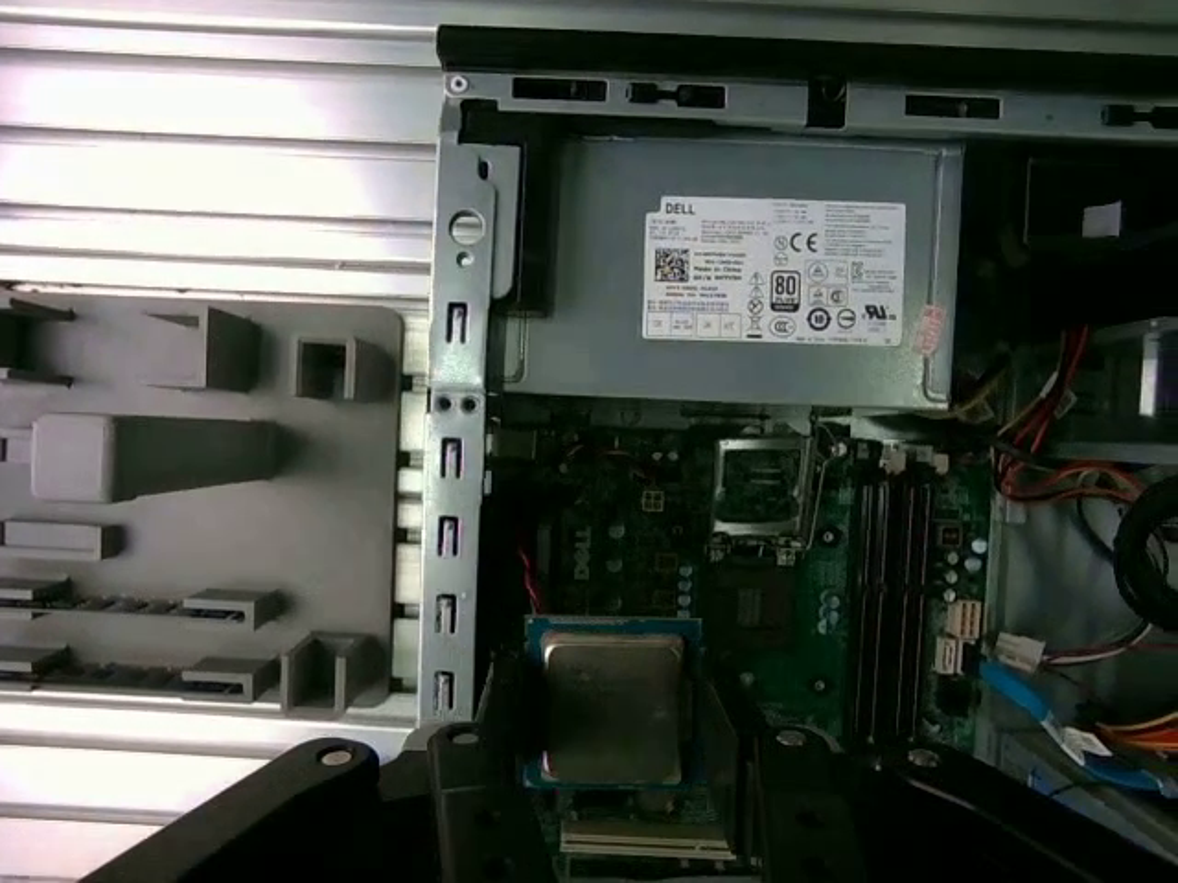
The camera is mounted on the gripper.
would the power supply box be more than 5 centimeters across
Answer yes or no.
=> Yes
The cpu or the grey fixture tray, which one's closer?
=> cpu
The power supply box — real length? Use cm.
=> 12.1
